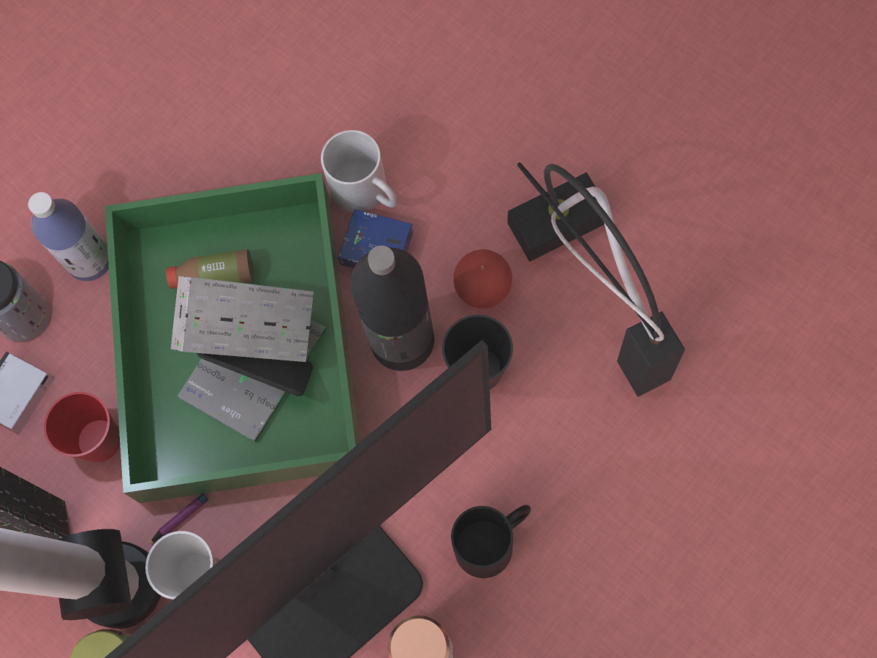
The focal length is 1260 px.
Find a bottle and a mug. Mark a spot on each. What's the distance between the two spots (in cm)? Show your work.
Bottle: pixel (393, 307), depth ≈ 147.4 cm
Mug: pixel (354, 165), depth ≈ 179.7 cm
Difference in the image plane ≈ 21.9 cm
Depth difference = 179.7 − 147.4 = 32.3 cm
Straight-line distance = √(difference in the image plane² + depth difference²) = √(21.9² + 32.3²) = 39.0 cm
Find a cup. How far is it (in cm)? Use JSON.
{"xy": [471, 335], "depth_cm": 166.7}
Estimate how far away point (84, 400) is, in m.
1.636
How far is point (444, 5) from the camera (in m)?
1.875
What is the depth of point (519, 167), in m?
1.603
